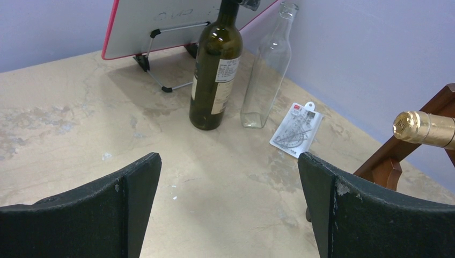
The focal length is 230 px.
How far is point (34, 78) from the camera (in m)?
0.52
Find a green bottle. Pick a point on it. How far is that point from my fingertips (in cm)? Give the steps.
Where the fingertips would meet: at (229, 156), depth ~ 15.0 cm
Green bottle: at (220, 48), depth ~ 36.8 cm
Ahead = object depth - fingertip depth = 36.8 - 15.0 = 21.8 cm
Right of the fingertips ~ -1.7 cm
Down from the fingertips ~ -14.8 cm
Total distance = sqrt(ahead**2 + right**2 + down**2) = sqrt(21.8**2 + (-1.7)**2 + (-14.8)**2) = 26.4 cm
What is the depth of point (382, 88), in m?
0.52
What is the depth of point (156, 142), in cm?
46.0
